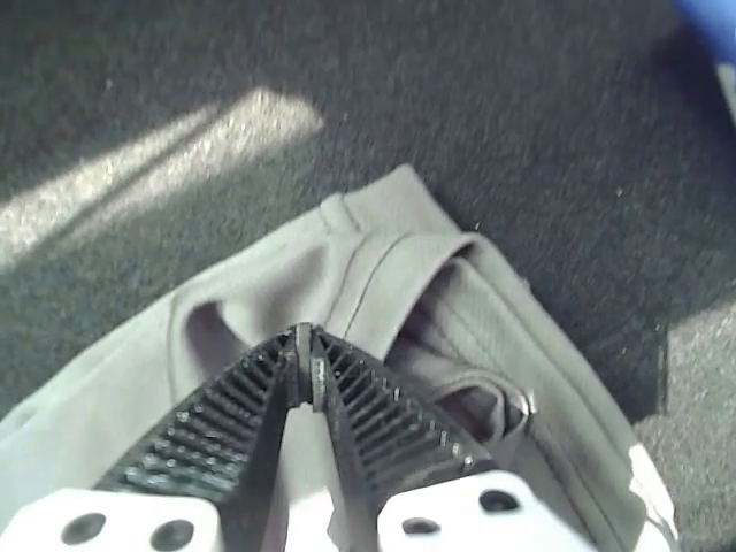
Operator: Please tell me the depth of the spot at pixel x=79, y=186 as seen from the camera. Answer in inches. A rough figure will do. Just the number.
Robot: 6
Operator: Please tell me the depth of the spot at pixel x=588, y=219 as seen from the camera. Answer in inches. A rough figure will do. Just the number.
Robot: 6
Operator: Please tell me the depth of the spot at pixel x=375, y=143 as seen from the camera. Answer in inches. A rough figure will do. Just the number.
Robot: 5
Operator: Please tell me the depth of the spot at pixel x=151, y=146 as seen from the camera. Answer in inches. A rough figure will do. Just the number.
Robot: 6
